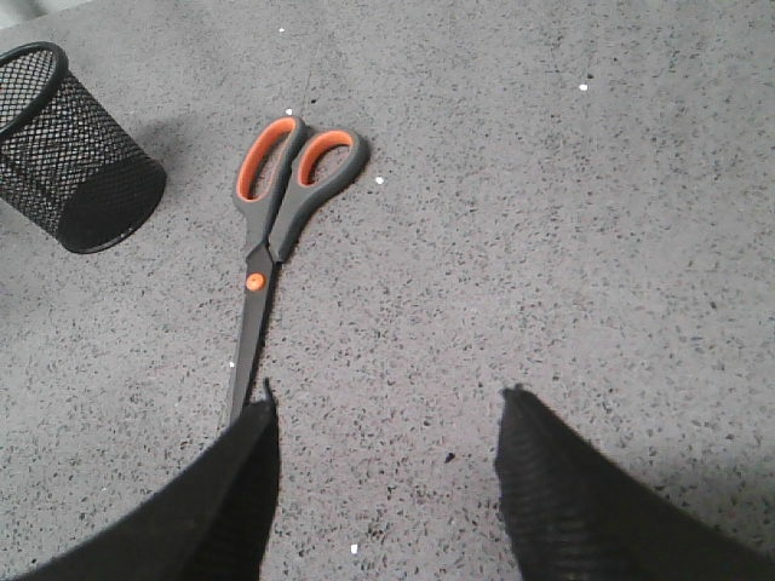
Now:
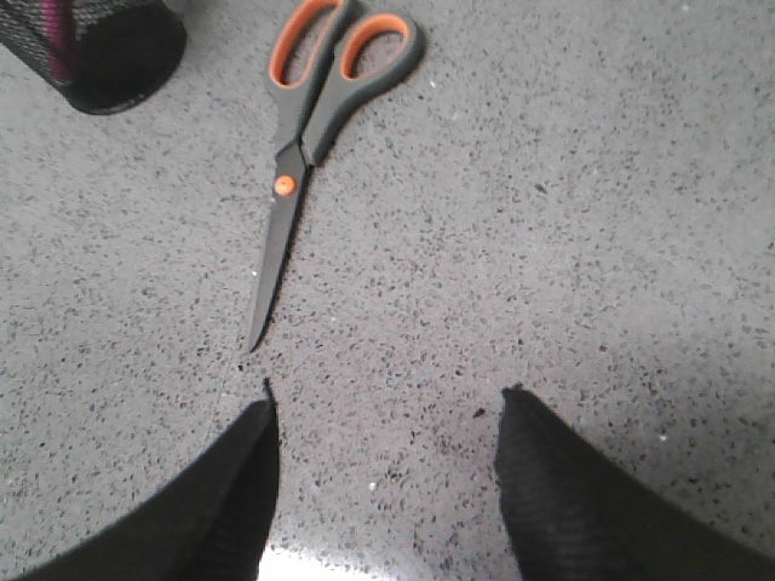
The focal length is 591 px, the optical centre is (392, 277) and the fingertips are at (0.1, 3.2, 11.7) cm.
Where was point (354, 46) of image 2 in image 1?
[308, 159]
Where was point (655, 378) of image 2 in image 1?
[608, 397]
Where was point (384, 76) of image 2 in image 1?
[336, 179]
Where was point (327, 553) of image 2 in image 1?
out of view
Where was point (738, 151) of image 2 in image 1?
[646, 191]
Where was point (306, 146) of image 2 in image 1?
[272, 246]
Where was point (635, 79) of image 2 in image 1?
[549, 148]
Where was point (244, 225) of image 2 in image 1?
[221, 324]
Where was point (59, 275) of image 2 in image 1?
[53, 396]
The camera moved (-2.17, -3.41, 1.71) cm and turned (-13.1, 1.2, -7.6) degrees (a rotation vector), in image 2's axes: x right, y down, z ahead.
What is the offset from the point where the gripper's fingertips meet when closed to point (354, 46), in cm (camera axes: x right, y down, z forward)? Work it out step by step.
Same point in image 1: (308, 159)
Lens distortion: small
Corrected for the turn = (308, 159) rotated by (13.1, -1.2, 7.6) degrees = (315, -3)
Parallax in y = -3 - 46 = -49 px
Pixels from centre = -3 - 277 = -280 px
Depth = (focal length * move down - pixels from centre * move ahead) / parallax = (591 * (-3.41) - (-280) * 1.71) / (-49) = (-2015.31 - (-478.8)) / (-49) = -1536.51 / (-49) = 31.4 cm
Right of the camera = (x - centre x) * depth / focal length = (354 - 392) * 31.4 / 591 = -2.0 cm
Down from the camera = (y - centre y) * depth / focal length = (46 - 277) * 31.4 / 591 = -12.3 cm
From the fingertips = (right, down, depth) - fingertips = (-2.0, -12.3, 31.4) - (0.1, 3.2, 11.7) = (-2.1, -15.5, 19.7) cm
Would the fingertips close on that exact spot? no
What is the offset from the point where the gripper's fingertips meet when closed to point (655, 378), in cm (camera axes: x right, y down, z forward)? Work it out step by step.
Same point in image 1: (608, 397)
Lens distortion: small
Corrected for the turn = (608, 397) rotated by (13.1, -1.2, 7.6) degrees = (581, 286)
Parallax in y = 286 - 378 = -92 px
Pixels from centre = 286 - 277 = 9 px
Depth = (focal length * move down - pixels from centre * move ahead) / parallax = (591 * (-3.41) - 9 * 1.71) / (-92) = (-2015.31 - 15.39) / (-92) = -2030.7 / (-92) = 22.1 cm
Right of the camera = (x - centre x) * depth / focal length = (655 - 392) * 22.1 / 591 = 9.8 cm
Down from the camera = (y - centre y) * depth / focal length = (378 - 277) * 22.1 / 591 = 3.8 cm
From the fingertips = (right, down, depth) - fingertips = (9.8, 3.8, 22.1) - (0.1, 3.2, 11.7) = (9.7, 0.6, 10.4) cm
Would the fingertips close on that exact spot? no
